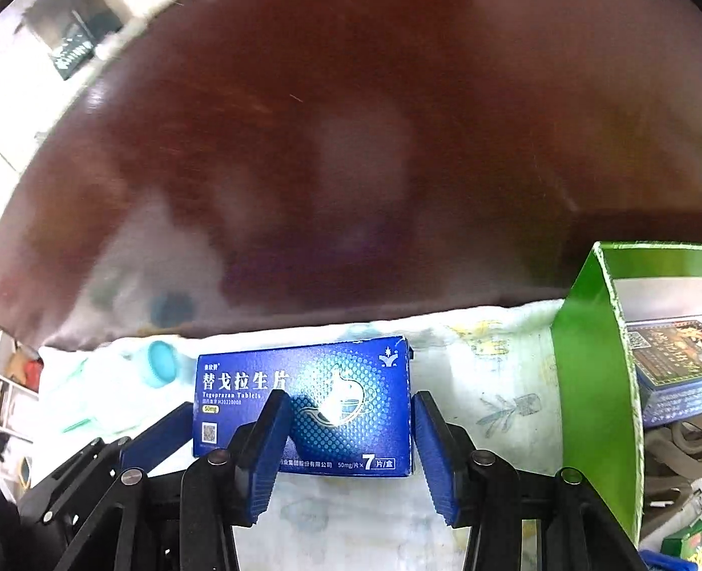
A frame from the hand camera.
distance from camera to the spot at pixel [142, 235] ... 11 cm.
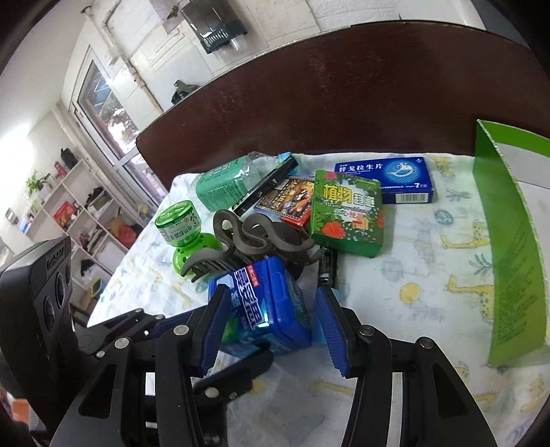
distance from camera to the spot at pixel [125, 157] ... 144 cm.
